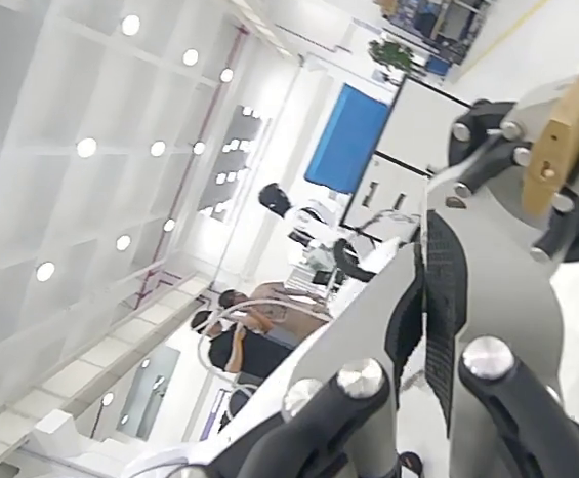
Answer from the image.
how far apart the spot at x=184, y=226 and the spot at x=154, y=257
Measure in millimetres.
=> approximately 600 millimetres
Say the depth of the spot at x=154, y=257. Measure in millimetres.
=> approximately 6944 millimetres
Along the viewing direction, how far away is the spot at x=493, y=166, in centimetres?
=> approximately 18.6 centimetres
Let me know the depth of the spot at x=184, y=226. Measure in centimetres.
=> approximately 683.8 centimetres
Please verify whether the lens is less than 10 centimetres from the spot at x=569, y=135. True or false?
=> false
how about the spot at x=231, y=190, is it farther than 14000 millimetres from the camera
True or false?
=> false
